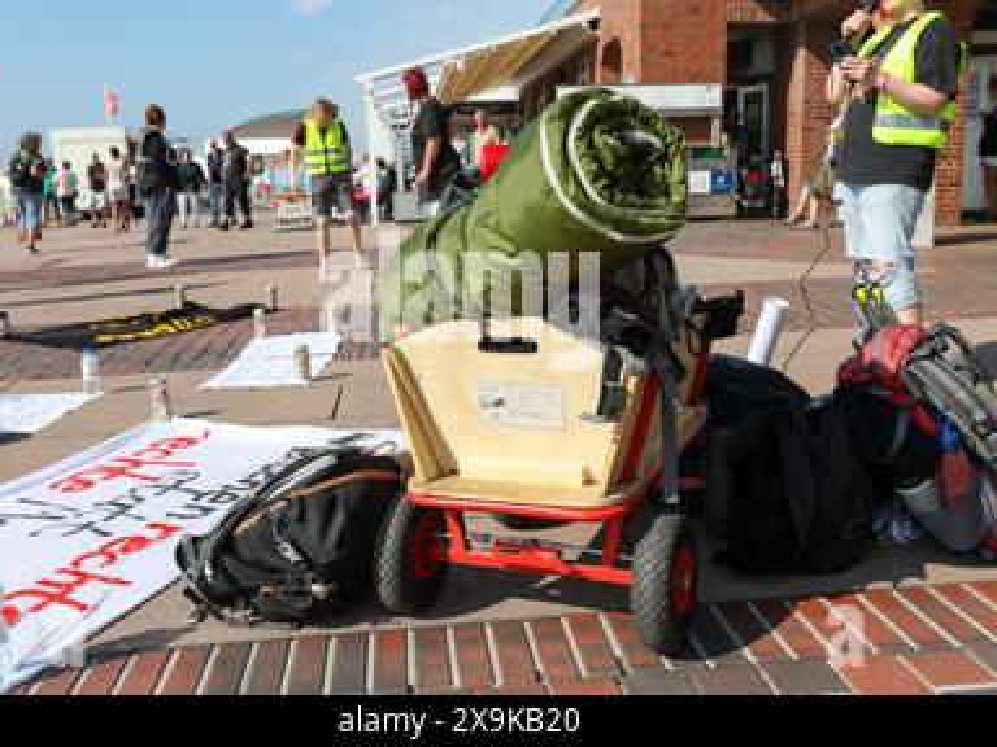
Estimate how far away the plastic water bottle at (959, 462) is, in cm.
293.2
